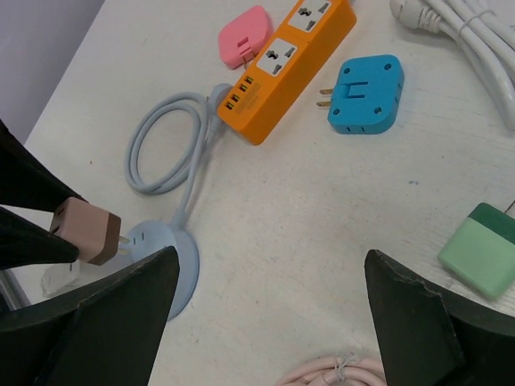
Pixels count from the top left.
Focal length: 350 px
Prompt: Please estimate how far the green two-pronged plug @ (492, 249) lies ahead of the gripper tips along its pointing axis.
Response: approximately 0.032 m

Prompt: What distance is the orange power strip @ (315, 27) from the camera at?
Response: approximately 0.314 m

Prompt: Side of the orange power strip @ (315, 27) with respect to the end effector: left or right?
Response: right

